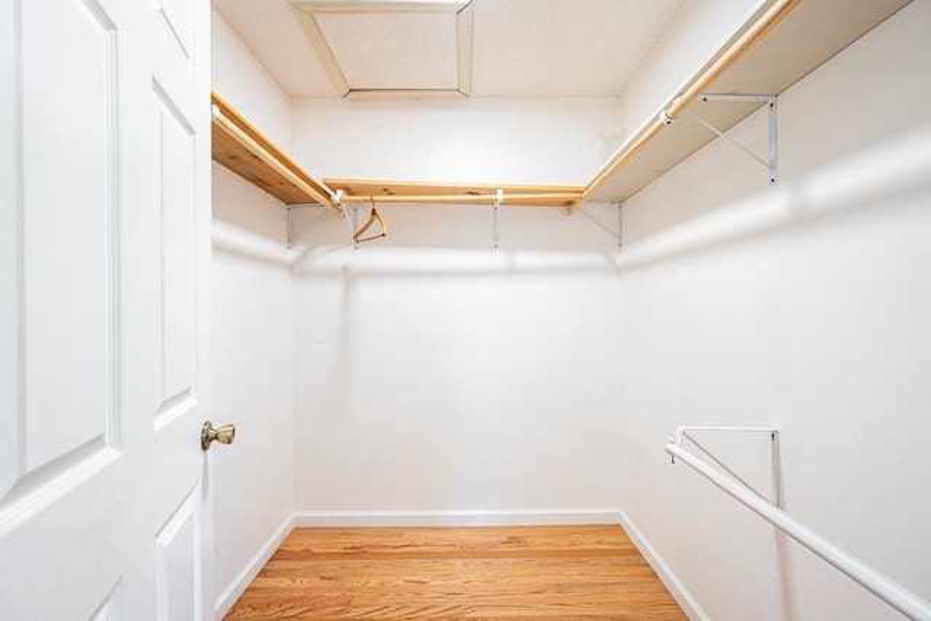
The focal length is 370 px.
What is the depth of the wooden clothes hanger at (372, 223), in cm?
192.0
